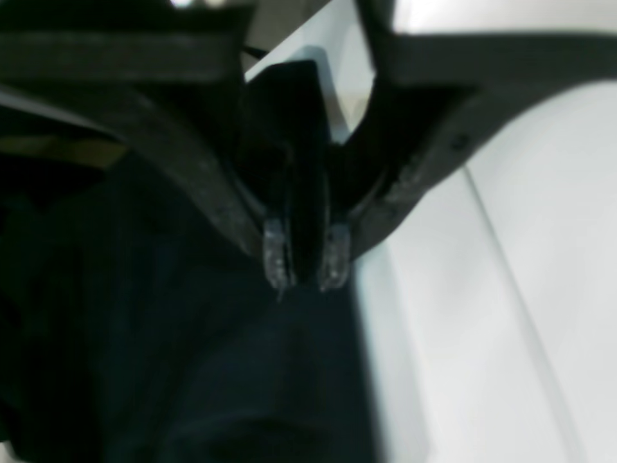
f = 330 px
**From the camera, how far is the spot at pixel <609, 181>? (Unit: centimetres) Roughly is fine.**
10 cm

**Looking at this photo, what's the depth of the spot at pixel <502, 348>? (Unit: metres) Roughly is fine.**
0.12 m

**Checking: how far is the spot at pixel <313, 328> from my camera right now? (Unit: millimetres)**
152 mm

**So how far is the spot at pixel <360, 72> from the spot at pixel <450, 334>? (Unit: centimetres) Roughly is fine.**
11 cm

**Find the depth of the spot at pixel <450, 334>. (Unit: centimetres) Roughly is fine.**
12 cm

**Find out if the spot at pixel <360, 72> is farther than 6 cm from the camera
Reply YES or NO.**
YES

